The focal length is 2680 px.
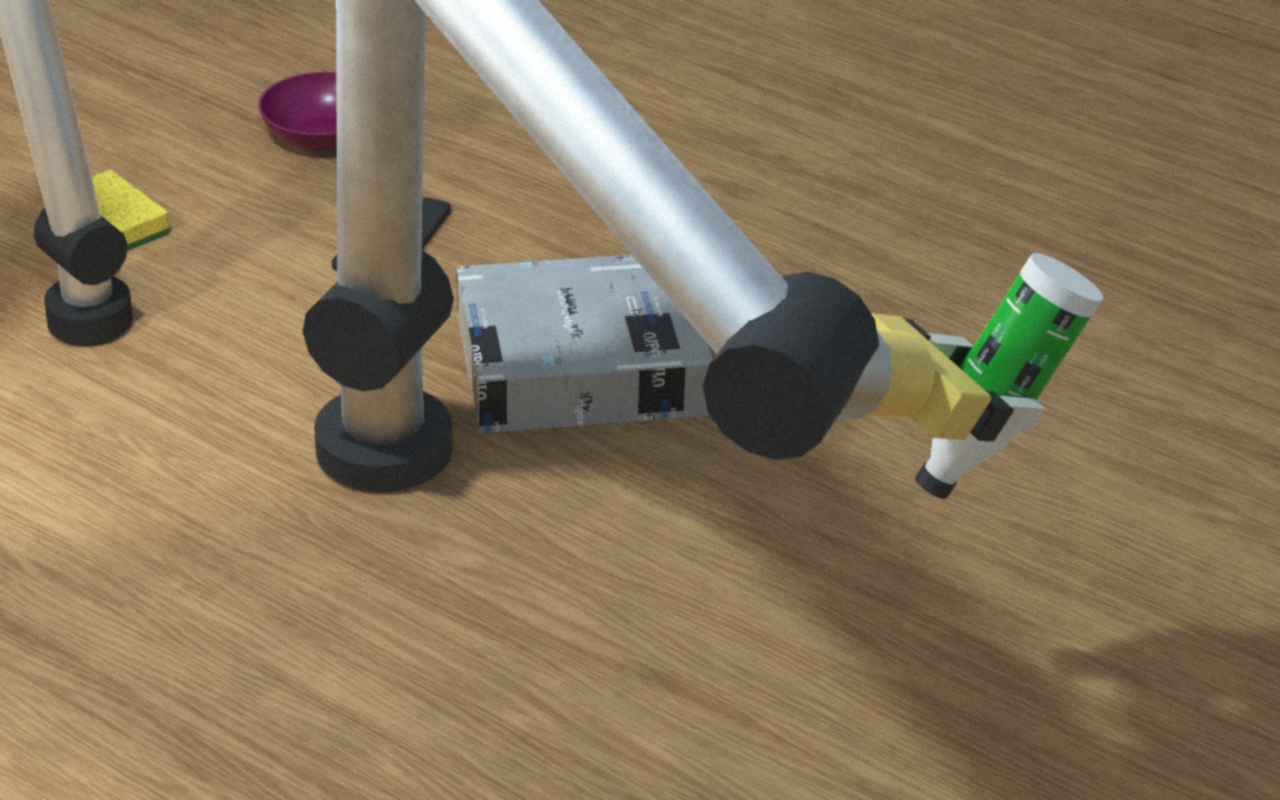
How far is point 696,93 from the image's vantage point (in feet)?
9.482

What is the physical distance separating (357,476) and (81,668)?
12.07 inches

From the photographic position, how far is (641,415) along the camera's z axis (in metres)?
2.404

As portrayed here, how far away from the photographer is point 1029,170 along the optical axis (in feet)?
9.110

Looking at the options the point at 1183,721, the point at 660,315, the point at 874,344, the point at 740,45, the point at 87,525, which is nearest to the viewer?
the point at 874,344

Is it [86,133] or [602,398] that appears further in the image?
[86,133]

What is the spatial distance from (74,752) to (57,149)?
58.9 cm

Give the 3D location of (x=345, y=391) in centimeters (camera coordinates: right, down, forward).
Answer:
(-25.3, -0.7, 229.9)

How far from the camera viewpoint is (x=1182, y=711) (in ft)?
6.937

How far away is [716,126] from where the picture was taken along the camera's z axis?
2.834 meters

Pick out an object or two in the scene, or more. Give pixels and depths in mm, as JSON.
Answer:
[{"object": "bottle", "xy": [1016, 356], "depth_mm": 2005}]

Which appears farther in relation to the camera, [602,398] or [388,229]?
[602,398]

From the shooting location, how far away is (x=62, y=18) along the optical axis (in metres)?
2.992

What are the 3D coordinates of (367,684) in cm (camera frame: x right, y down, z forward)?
(-21.5, 22.5, 211.7)

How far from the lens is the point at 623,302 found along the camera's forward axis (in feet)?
8.065

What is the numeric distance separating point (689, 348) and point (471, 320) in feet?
0.658

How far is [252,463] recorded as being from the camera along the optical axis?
7.691 feet

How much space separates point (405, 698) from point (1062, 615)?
0.544 metres
